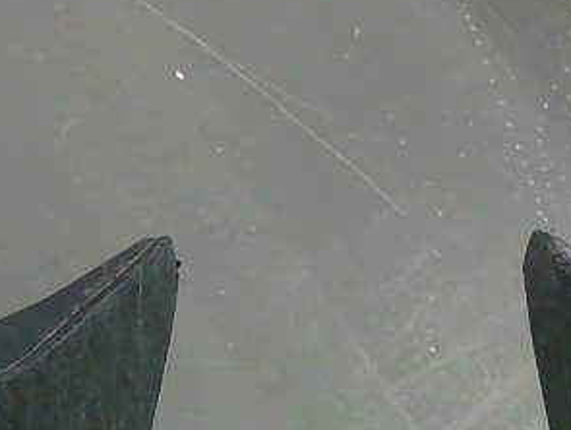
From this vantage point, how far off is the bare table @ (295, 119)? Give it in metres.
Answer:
0.442
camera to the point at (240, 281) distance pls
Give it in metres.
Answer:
0.409
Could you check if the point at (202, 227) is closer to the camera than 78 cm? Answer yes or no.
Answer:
yes
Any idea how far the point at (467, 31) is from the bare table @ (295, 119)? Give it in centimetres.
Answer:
13.2
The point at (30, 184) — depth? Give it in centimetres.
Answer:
41.0
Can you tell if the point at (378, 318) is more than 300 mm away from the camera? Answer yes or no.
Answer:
yes
